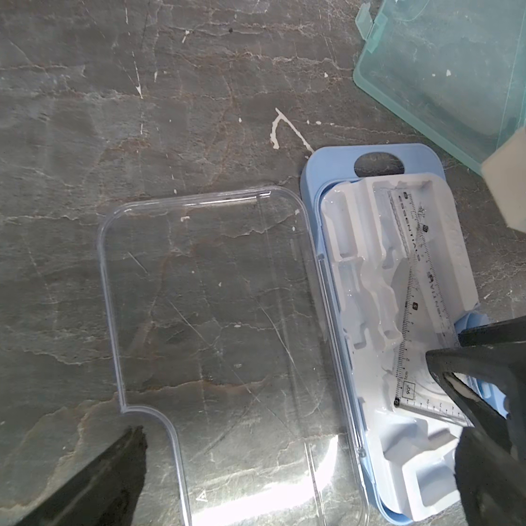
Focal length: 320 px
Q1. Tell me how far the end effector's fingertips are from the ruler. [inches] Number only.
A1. 4.8

